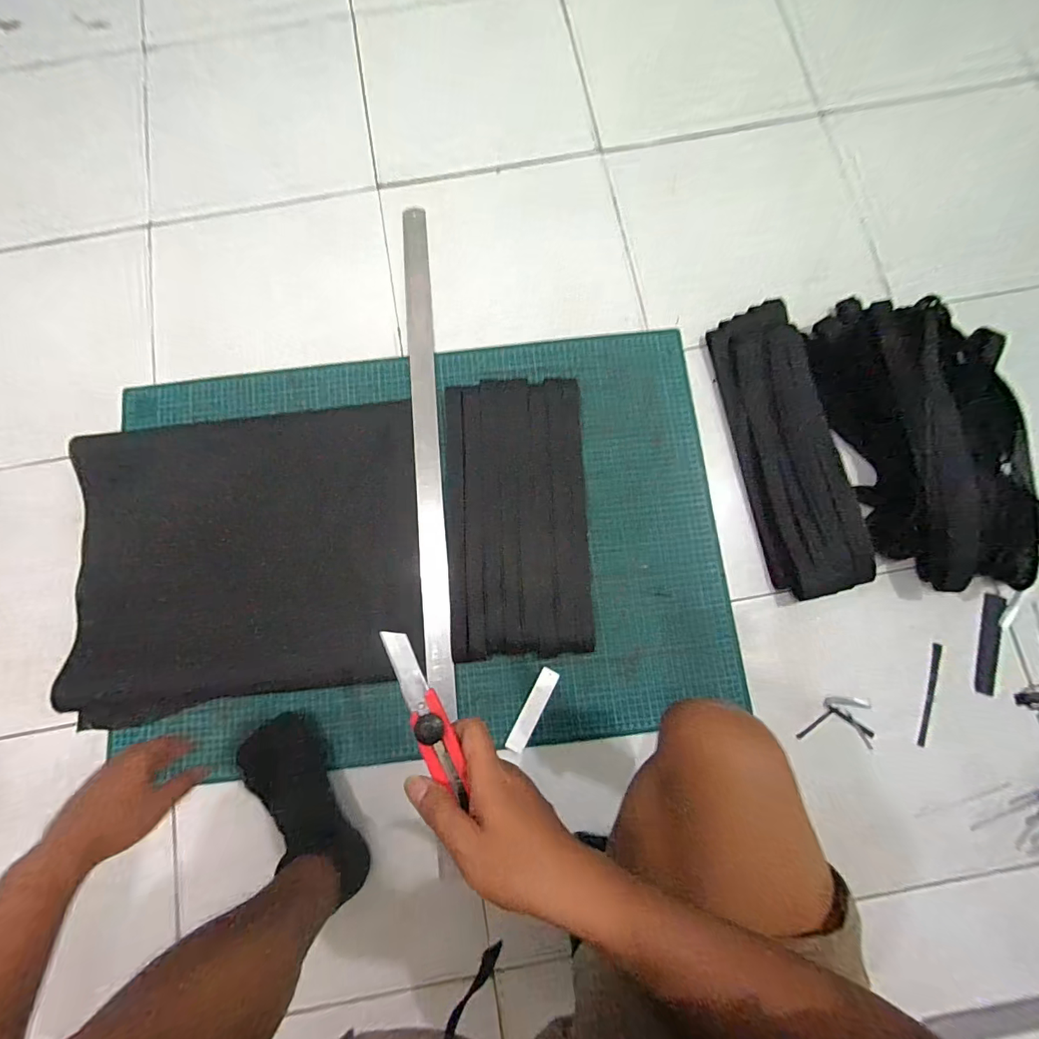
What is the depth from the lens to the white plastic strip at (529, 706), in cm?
61.2
